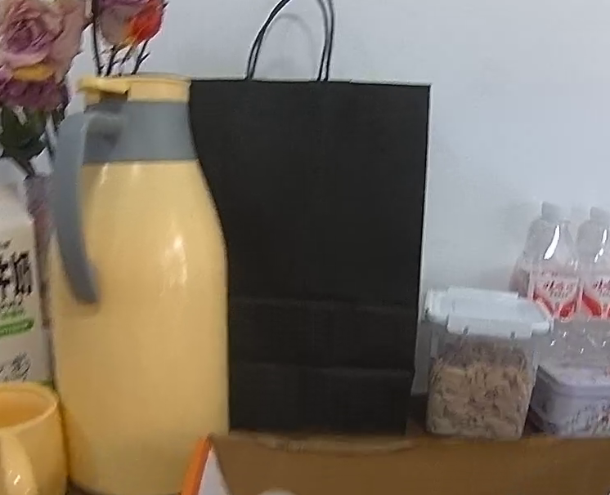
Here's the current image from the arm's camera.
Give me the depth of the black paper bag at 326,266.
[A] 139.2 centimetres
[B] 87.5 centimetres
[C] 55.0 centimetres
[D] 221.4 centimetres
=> C
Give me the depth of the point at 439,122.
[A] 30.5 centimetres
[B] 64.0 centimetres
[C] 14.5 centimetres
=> B
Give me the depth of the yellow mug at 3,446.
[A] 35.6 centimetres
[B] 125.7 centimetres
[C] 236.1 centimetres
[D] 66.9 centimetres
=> A
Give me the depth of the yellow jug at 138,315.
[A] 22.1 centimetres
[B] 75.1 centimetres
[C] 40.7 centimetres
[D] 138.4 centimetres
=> C
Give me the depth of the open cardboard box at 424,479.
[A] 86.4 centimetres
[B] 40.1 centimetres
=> B
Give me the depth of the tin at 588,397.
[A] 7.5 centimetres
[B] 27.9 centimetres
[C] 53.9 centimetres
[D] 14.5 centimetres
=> C
